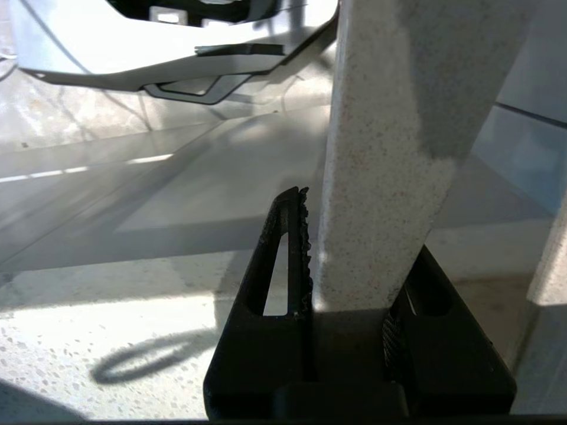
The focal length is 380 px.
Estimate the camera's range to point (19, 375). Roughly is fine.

Approximately 7 inches

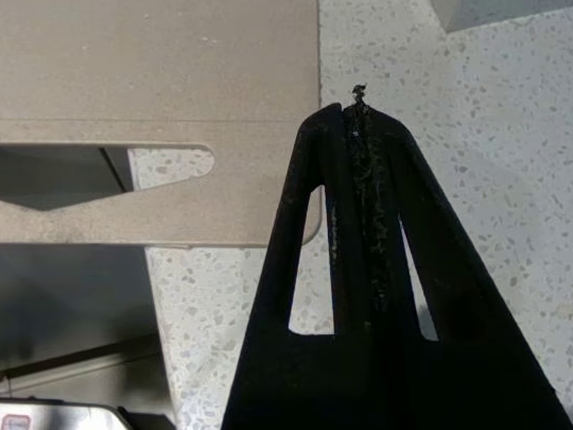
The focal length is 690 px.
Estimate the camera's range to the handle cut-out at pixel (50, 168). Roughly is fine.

Approximately 13 inches

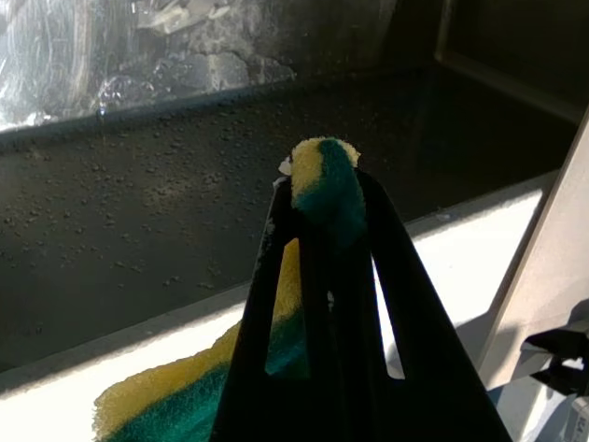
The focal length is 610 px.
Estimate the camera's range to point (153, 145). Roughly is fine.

Approximately 17 inches

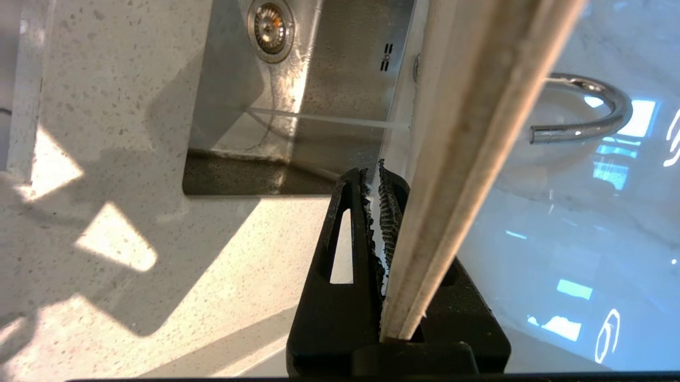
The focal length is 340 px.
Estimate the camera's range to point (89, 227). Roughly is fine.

Approximately 9 inches

